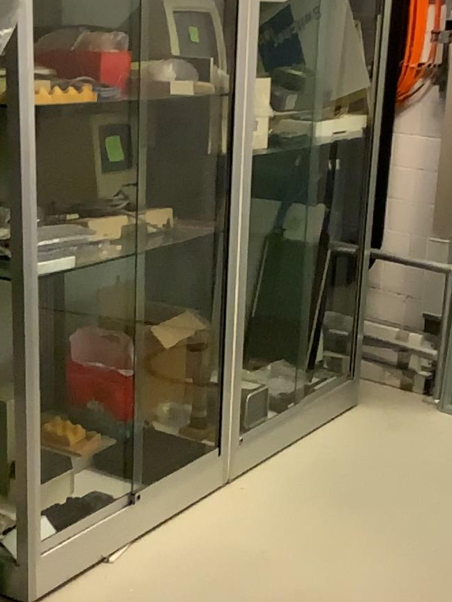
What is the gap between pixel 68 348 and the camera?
360 centimetres

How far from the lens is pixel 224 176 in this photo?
3731 mm

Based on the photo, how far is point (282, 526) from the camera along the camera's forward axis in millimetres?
3466

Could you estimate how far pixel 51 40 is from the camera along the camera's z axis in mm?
3001

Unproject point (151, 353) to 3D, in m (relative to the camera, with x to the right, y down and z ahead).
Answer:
(-0.25, 0.18, 3.79)

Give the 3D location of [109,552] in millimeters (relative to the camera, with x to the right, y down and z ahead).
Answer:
(-341, 736, 3235)

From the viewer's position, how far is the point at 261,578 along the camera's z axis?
314cm

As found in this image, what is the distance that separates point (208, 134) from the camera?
369cm

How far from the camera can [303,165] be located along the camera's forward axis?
4.45 meters

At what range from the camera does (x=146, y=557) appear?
3.24 metres

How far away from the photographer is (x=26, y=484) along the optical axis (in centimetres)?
289

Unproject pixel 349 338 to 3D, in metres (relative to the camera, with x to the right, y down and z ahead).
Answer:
(0.56, 0.17, 4.98)
